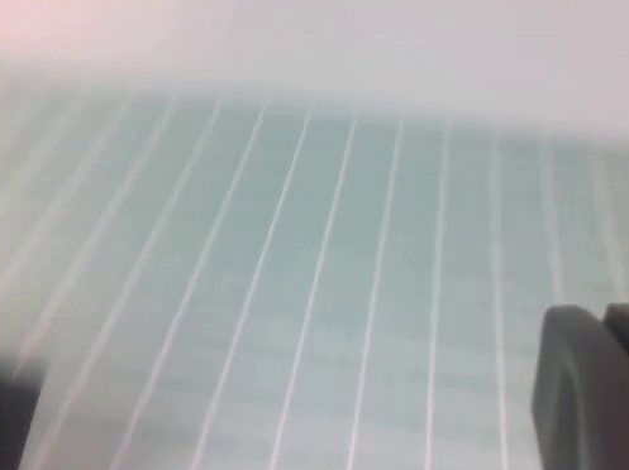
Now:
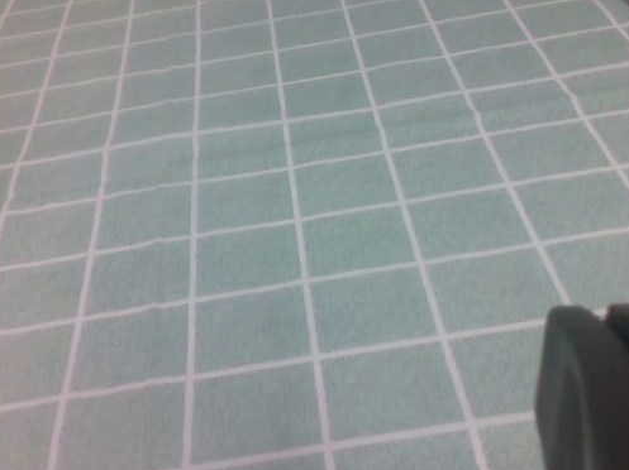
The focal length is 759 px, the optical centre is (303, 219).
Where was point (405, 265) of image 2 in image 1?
out of view
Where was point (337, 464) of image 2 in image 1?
out of view
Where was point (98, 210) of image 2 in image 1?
out of view
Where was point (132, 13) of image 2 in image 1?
[317, 264]
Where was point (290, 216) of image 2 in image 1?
out of view
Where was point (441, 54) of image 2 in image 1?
hidden
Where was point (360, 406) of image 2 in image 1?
out of view
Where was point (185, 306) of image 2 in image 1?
out of view
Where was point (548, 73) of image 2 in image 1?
out of view
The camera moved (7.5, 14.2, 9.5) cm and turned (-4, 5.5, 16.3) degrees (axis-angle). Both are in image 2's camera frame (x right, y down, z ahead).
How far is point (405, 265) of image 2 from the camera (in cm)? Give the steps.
In image 1: out of view, so can't triangulate
Estimated depth ~ 31.5 cm
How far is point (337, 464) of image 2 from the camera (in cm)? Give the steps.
In image 1: out of view, so can't triangulate
Estimated depth ~ 25.1 cm
